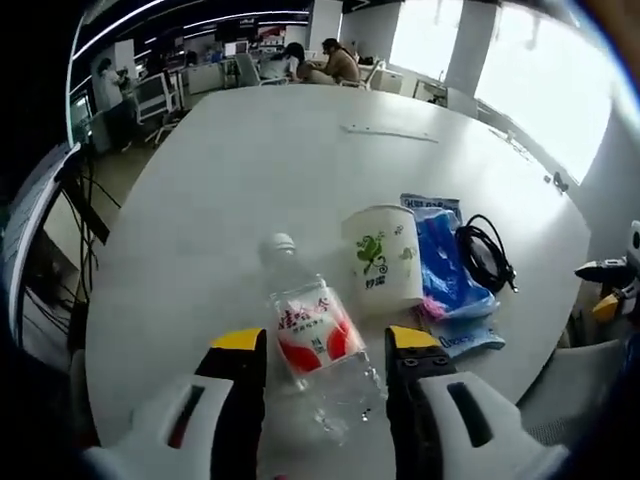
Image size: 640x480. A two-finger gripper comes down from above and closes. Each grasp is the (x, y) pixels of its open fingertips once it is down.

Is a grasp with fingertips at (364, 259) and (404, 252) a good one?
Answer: No

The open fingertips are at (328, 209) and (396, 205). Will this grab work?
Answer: No

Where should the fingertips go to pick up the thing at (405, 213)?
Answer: [[342, 264], [420, 254]]

